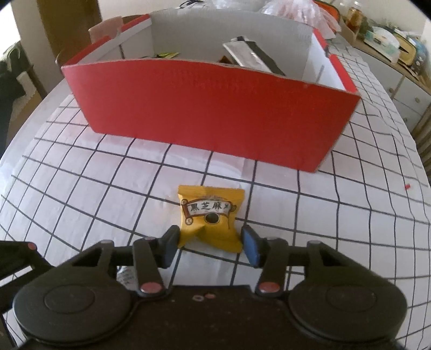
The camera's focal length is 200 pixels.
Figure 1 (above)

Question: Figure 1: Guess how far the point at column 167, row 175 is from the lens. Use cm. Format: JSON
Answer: {"estimate_cm": 19.7}

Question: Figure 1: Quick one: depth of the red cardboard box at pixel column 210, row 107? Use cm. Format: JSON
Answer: {"estimate_cm": 15.5}

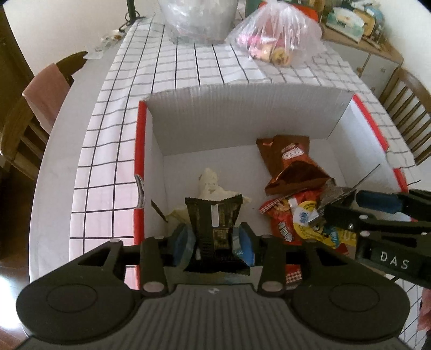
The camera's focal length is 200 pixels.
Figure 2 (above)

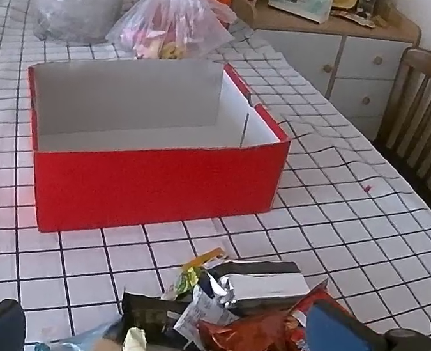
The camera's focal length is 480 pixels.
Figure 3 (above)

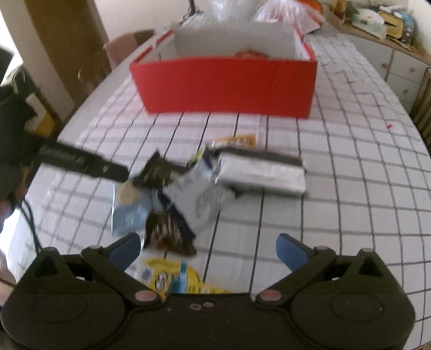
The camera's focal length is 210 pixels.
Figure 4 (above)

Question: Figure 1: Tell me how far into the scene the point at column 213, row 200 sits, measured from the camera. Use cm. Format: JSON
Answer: {"estimate_cm": 14.4}

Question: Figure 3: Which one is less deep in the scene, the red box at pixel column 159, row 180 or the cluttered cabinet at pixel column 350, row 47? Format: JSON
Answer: {"estimate": "red box"}

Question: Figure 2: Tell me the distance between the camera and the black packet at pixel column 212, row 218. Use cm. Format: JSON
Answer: {"estimate_cm": 17.6}

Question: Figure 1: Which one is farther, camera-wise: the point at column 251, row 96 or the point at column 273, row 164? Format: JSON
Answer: {"estimate": "point at column 273, row 164"}

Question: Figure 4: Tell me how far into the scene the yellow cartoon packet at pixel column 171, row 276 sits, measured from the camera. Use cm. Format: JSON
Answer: {"estimate_cm": 18.7}

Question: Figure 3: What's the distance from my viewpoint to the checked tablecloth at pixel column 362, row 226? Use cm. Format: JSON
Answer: {"estimate_cm": 60.4}

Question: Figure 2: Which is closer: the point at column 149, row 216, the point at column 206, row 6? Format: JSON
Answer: {"estimate": "point at column 149, row 216"}

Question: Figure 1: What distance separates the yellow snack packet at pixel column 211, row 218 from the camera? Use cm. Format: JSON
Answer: {"estimate_cm": 13.8}

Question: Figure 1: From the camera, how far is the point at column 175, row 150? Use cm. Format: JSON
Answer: {"estimate_cm": 21.2}

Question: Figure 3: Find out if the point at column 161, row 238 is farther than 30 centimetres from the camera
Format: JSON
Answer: {"estimate": true}

